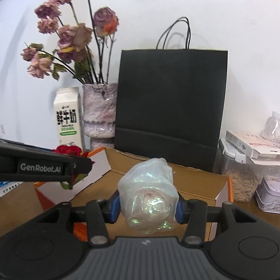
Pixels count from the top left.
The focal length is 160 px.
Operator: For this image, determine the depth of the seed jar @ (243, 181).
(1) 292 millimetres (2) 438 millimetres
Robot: 1
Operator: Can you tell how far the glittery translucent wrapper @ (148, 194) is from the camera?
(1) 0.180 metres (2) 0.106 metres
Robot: 2
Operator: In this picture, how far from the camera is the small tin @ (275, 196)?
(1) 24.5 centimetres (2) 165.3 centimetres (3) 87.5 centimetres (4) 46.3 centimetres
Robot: 1
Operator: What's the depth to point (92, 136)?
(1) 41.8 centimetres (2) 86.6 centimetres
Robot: 1
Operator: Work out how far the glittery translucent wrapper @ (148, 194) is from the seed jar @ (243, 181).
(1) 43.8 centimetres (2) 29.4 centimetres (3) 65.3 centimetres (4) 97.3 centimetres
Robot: 2
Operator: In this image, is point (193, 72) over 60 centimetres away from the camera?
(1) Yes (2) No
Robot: 2
